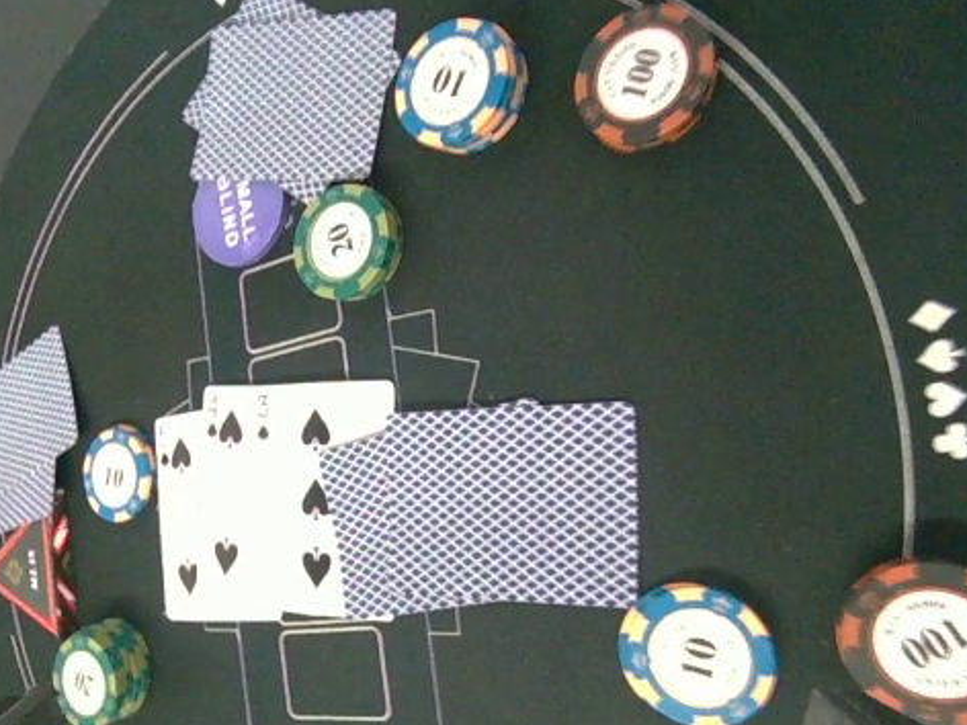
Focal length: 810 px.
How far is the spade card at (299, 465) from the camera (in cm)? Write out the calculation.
Actual span ≈ 8.7 cm
Edge pixels: (299, 384), (299, 615)
Apparent span = 615 - 384 = 231 px
Distance = focal length * actual span / apparent span = 810 * 8.7 / 231 = 30.5 cm
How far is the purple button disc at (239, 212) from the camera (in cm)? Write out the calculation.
Actual span ≈ 3.4 cm
Edge pixels: (239, 181), (239, 267)
Apparent span = 267 - 181 = 86 px
Distance = focal length * actual span / apparent span = 810 * 3.4 / 86 = 32.0 cm
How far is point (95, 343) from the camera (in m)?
0.36
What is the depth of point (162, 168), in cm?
34.2
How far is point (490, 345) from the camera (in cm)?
26.5
